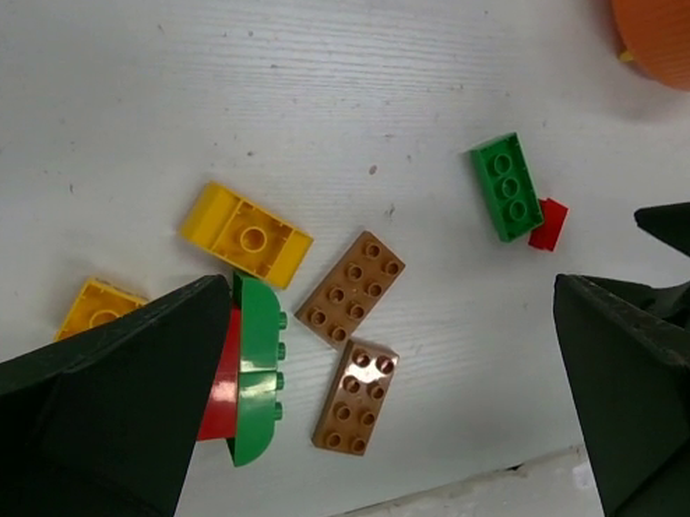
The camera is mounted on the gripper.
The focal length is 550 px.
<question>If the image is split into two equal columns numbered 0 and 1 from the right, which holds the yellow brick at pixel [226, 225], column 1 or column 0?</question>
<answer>Column 1</answer>
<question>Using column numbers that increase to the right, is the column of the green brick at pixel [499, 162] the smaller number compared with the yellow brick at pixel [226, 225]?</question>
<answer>No</answer>
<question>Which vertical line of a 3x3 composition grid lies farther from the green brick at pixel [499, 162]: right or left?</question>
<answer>Left</answer>
